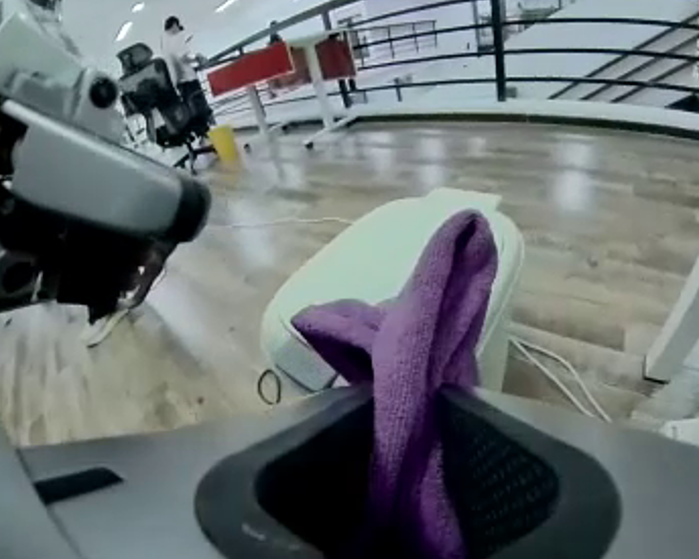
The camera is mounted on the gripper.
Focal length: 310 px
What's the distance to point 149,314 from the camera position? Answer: 1155mm
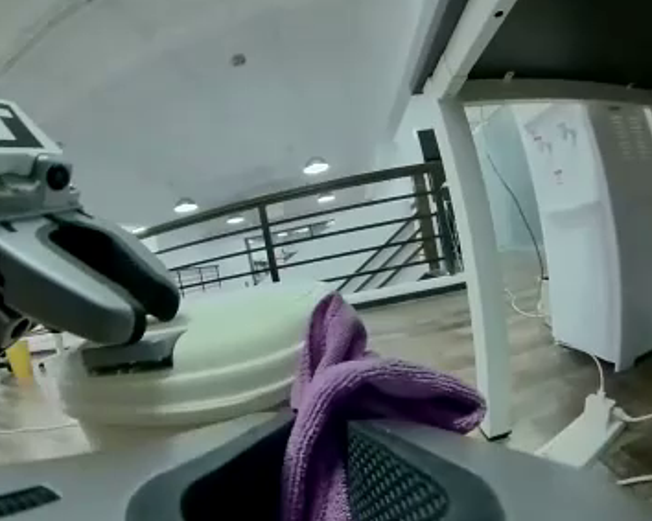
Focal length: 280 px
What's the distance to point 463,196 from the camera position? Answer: 455mm
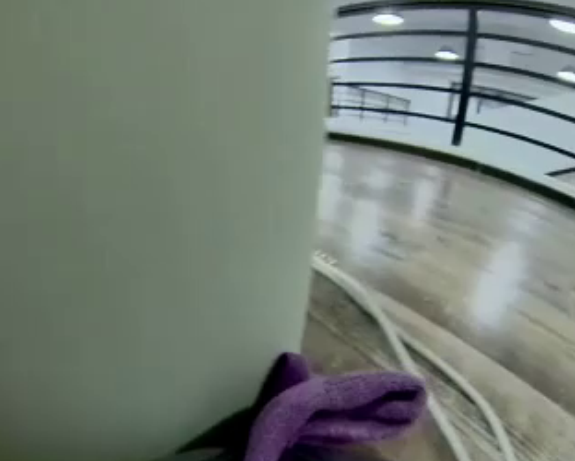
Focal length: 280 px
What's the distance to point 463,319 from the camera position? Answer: 266mm
